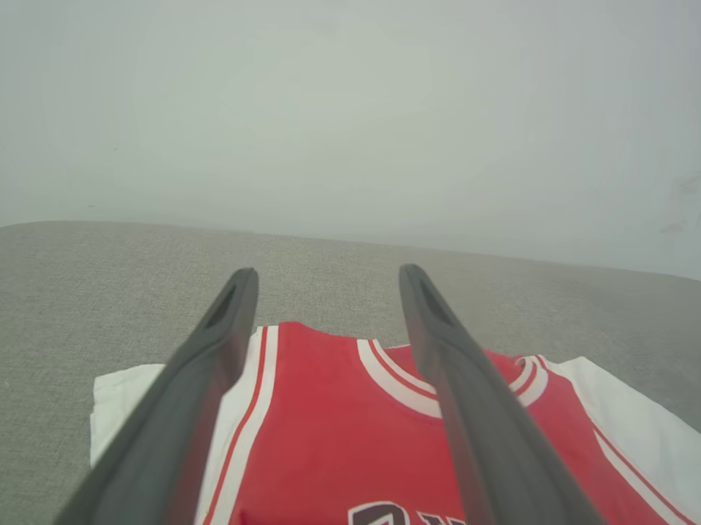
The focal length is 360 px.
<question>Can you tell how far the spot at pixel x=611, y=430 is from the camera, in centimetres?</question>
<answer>27.2 cm.</answer>
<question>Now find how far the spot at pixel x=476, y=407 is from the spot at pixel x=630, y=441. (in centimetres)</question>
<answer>29.6 cm.</answer>
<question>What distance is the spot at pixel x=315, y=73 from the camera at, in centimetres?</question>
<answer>52.4 cm.</answer>
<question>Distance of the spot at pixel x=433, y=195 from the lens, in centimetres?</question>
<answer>64.1 cm.</answer>
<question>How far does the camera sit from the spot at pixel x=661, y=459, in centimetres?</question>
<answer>25.4 cm.</answer>
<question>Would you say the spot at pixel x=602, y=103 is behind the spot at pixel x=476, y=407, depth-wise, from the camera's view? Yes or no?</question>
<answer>Yes.</answer>
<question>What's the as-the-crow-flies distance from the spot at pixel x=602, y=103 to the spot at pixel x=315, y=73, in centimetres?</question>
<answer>48.0 cm.</answer>
